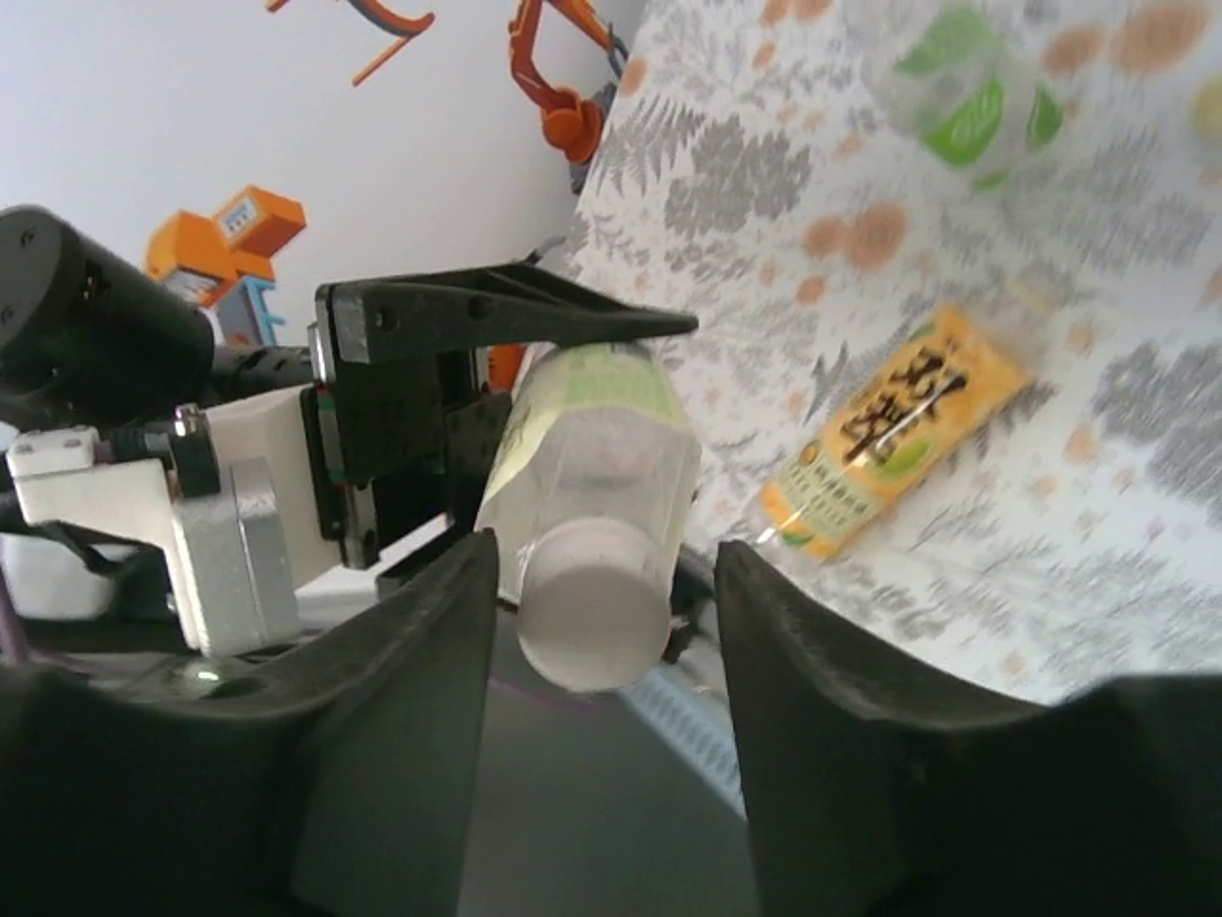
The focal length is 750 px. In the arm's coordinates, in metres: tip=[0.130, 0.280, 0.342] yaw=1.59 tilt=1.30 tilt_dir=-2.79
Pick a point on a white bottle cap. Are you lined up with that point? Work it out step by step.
White bottle cap: at (594, 602)
Where the gripper would land if lowered straight down: (605, 552)
Offset right in the picture: about -0.001 m
Offset up in the picture: about -0.010 m
Picture right, in the arm's axes = (cos(yaw), sin(yaw)) = (cos(1.59), sin(1.59)) = (-0.019, 1.000)
Picture up, in the arm's axes = (-sin(yaw), cos(yaw)) = (-1.000, -0.019)
Move = offset right * picture right + offset up * picture up = -0.001 * (-0.019, 1.000) + (-0.010) * (-1.000, -0.019) = (0.010, -0.001) m
New position = tip + move = (0.130, 0.280) + (0.010, -0.001) = (0.140, 0.279) m
Length of the move = sqrt(0.010^2 + (-0.001)^2) = 0.010 m
Lined up (within 0.02 m)? 0.010 < 0.02, so yes
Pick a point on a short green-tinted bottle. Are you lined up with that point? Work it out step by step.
Short green-tinted bottle: at (965, 86)
Where the gripper would land if lowered straight down: (605, 552)
Offset right in the picture: about -0.002 m
Offset up in the picture: about 0.246 m
Picture right, in the arm's axes = (cos(yaw), sin(yaw)) = (cos(1.59), sin(1.59)) = (-0.019, 1.000)
Picture up, in the arm's axes = (-sin(yaw), cos(yaw)) = (-1.000, -0.019)
Move = offset right * picture right + offset up * picture up = -0.002 * (-0.019, 1.000) + 0.246 * (-1.000, -0.019) = (-0.246, -0.007) m
New position = tip + move = (0.130, 0.280) + (-0.246, -0.007) = (-0.116, 0.273) m
Length of the move = sqrt((-0.246)^2 + (-0.007)^2) = 0.246 m
Lined up (within 0.02 m)? 0.246 >= 0.02, so no
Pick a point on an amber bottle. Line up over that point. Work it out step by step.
Amber bottle: at (898, 430)
Where the gripper would land if lowered straight down: (605, 552)
Offset right in the picture: about -0.079 m (measured in the arm's xy plane; from this camera angle, the point appears right of the landing spot)
Offset up in the picture: about 0.102 m
Picture right, in the arm's axes = (cos(yaw), sin(yaw)) = (cos(1.59), sin(1.59)) = (-0.019, 1.000)
Picture up, in the arm's axes = (-sin(yaw), cos(yaw)) = (-1.000, -0.019)
Move = offset right * picture right + offset up * picture up = -0.079 * (-0.019, 1.000) + 0.102 * (-1.000, -0.019) = (-0.100, -0.081) m
New position = tip + move = (0.130, 0.280) + (-0.100, -0.081) = (0.030, 0.199) m
Length of the move = sqrt((-0.100)^2 + (-0.081)^2) = 0.129 m
Lined up to begin with (within 0.02 m)? 0.129 >= 0.02, so no
